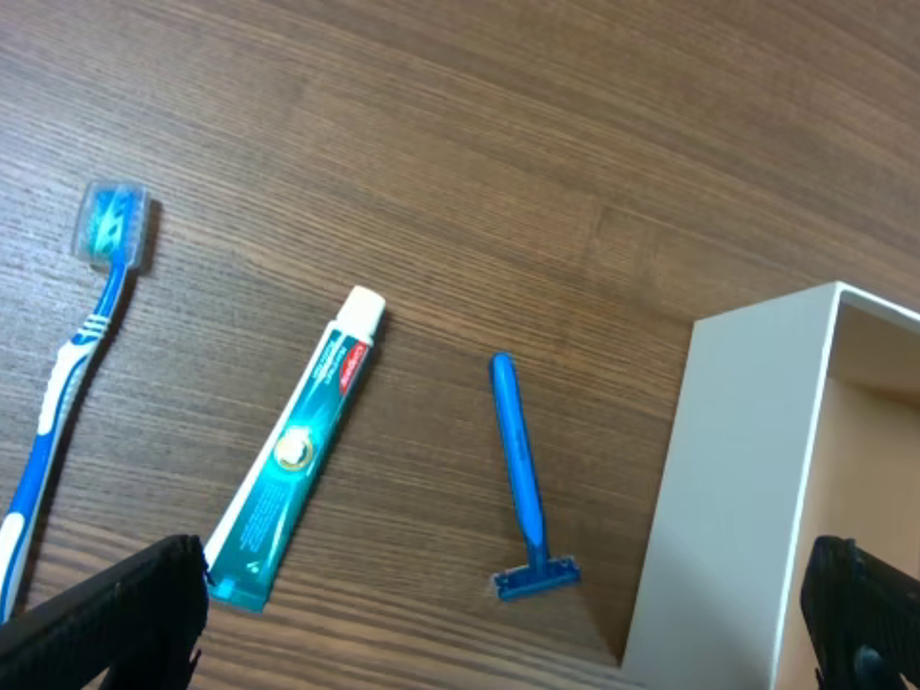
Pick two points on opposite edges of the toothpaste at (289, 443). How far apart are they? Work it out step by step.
True span ~ 14.1 cm
Endpoints: (224, 600), (354, 288)
Apparent span = sqrt((354 - 224)**2 + (600 - 288)**2) = 338 px
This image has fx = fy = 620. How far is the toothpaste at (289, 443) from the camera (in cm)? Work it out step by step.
Depth = focal length * true span / apparent span = 620 * 14.1 / 338 = 25.9 cm
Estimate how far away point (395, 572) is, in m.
0.281
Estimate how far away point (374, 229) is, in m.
0.301
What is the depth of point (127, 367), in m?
0.261
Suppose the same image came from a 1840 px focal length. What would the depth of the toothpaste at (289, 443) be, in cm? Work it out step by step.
Depth = focal length * true span / apparent span = 1840 * 14.1 / 338 = 76.8 cm
